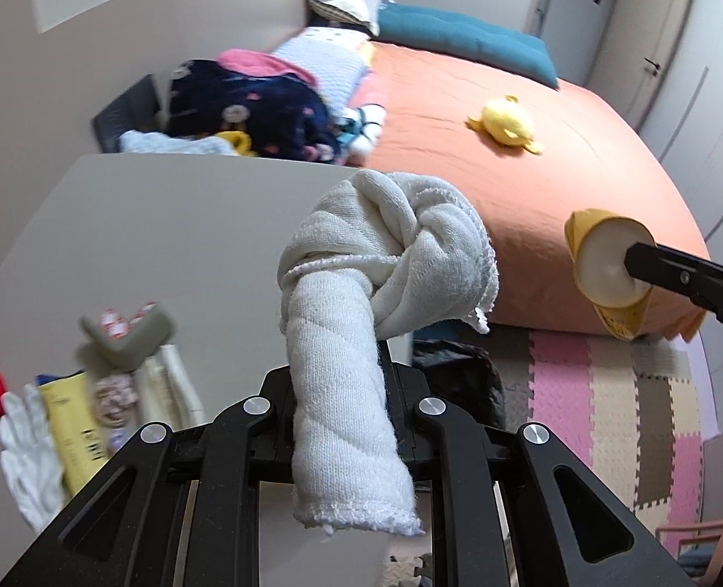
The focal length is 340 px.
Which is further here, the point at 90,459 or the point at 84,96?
the point at 84,96

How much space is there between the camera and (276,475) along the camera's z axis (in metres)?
0.07

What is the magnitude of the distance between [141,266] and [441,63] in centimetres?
164.7

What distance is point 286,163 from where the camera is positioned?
0.36m

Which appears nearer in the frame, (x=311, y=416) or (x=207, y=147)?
(x=311, y=416)

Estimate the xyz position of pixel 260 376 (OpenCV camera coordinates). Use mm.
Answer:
(-72, 61, 230)

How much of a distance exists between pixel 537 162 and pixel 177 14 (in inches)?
42.86

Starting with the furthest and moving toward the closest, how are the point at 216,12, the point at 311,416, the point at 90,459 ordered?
the point at 216,12 > the point at 90,459 > the point at 311,416

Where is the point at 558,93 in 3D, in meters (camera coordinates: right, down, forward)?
(1.120, -1.081, 1.391)

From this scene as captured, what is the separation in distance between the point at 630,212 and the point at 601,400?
69.8 centimetres

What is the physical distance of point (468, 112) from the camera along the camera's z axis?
1044mm

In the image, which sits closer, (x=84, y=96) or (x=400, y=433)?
(x=400, y=433)

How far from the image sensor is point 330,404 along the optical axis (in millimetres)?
71

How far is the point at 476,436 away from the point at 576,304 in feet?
3.68

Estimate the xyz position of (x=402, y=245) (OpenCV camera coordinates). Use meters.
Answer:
(0.013, -0.015, 0.105)

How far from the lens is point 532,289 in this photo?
0.91 meters

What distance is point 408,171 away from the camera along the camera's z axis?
80.0 centimetres

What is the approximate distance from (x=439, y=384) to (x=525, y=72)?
1.71m

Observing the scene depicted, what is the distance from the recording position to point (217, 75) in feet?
1.53

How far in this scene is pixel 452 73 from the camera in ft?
4.17

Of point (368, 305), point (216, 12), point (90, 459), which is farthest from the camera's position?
point (216, 12)

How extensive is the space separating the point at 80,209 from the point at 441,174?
2.587 feet

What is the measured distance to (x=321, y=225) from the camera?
0.352 feet
